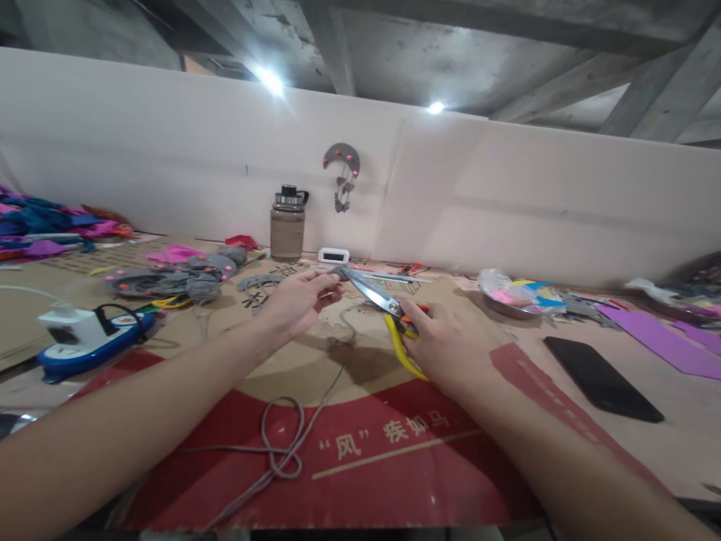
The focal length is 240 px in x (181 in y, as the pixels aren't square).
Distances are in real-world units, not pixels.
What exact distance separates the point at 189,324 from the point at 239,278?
0.552 ft

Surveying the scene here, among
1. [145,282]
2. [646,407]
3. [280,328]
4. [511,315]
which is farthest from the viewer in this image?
[511,315]

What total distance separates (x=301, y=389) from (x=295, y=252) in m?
0.474

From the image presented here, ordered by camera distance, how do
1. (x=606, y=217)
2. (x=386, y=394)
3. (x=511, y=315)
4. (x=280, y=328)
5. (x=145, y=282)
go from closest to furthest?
(x=280, y=328), (x=386, y=394), (x=145, y=282), (x=511, y=315), (x=606, y=217)

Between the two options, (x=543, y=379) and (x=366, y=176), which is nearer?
(x=543, y=379)

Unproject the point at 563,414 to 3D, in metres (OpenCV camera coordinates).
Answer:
(0.239, 0.226, 0.287)

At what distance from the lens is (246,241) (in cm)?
69.7

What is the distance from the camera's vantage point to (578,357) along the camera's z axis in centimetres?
41.8

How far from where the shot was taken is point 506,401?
0.223 m

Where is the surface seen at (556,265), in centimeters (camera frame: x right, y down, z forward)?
(60.0, -2.2, 73.3)

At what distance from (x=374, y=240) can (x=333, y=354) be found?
46.0 cm

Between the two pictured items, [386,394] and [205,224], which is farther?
[205,224]

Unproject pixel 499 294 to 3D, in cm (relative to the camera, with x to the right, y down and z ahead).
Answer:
(31.0, 7.1, 53.5)

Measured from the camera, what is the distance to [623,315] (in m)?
0.622

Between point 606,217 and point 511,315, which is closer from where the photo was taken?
point 511,315

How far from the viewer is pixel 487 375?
9.48 inches

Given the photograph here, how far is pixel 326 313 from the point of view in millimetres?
423

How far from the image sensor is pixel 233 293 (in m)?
0.443

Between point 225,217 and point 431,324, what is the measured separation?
692 millimetres

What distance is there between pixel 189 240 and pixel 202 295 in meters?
0.436

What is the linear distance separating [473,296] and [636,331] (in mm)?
364

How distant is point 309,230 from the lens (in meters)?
0.688

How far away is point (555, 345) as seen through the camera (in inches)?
17.60
